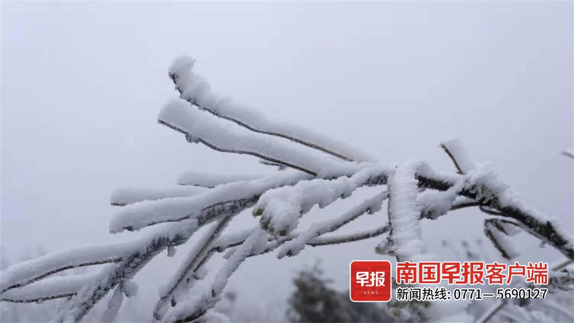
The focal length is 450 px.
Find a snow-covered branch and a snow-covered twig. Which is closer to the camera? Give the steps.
Snow-covered branch: pixel (250, 116), depth: about 35.5 cm
Snow-covered twig: pixel (201, 202), depth: about 31.2 cm
Compare the depths: 31.2 < 35.5
Closer: snow-covered twig
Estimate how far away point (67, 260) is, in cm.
31.9
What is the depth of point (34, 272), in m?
0.32
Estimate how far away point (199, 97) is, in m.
0.33
